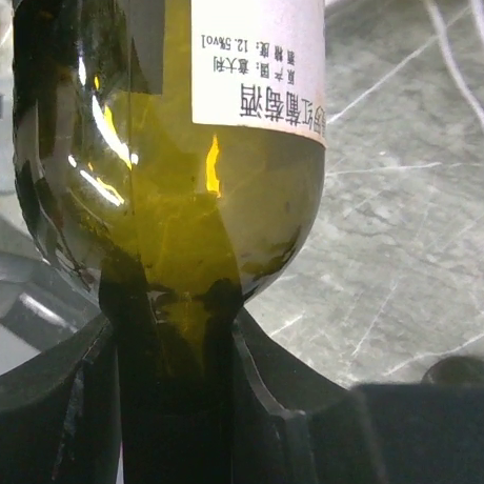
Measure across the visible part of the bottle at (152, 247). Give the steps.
True size: about 6.2 cm
Edges: (39, 247), (299, 247)
Apparent size = 299 - 39 = 260 px
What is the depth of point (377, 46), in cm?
37.4
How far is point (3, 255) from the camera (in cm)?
12.4
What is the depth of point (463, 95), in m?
0.363
